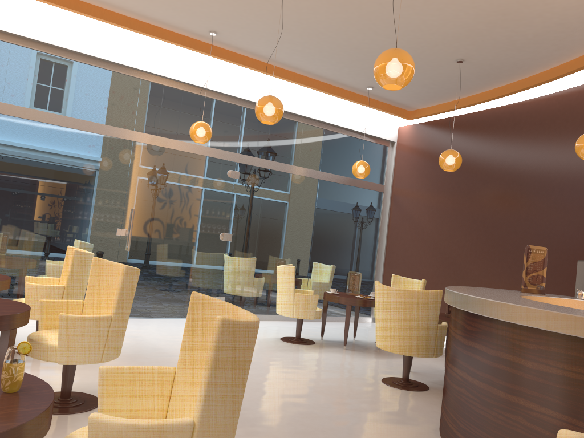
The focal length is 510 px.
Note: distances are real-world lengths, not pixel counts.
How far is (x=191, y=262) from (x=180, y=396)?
554cm

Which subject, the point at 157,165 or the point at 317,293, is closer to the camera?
the point at 157,165

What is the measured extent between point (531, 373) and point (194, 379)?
1710mm

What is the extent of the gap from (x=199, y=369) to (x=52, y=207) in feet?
17.2

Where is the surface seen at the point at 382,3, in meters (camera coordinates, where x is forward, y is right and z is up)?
(5.50, 0.99, 2.34)

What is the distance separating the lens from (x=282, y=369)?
523cm

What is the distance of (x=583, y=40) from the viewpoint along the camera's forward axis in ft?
19.1

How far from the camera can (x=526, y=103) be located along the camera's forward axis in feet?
24.5

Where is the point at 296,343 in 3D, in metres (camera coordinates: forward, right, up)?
(6.66, 0.06, -1.64)

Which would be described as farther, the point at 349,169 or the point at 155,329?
the point at 349,169

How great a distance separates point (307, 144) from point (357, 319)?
10.3ft

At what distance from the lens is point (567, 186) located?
21.8ft

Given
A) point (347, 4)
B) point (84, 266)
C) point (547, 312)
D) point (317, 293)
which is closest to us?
point (547, 312)

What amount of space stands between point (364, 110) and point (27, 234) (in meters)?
5.87

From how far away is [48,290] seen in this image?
15.1ft

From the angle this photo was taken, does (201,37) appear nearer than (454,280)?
Yes

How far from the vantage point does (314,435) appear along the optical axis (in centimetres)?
348

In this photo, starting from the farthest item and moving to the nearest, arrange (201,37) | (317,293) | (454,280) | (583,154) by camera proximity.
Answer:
(317,293) → (454,280) → (201,37) → (583,154)

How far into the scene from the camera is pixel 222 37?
22.7 ft

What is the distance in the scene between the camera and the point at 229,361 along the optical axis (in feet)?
5.59

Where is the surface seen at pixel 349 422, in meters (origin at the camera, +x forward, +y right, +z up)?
(3.83, 0.44, -1.54)

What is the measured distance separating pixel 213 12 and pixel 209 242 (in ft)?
10.9

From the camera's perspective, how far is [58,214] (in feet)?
21.8
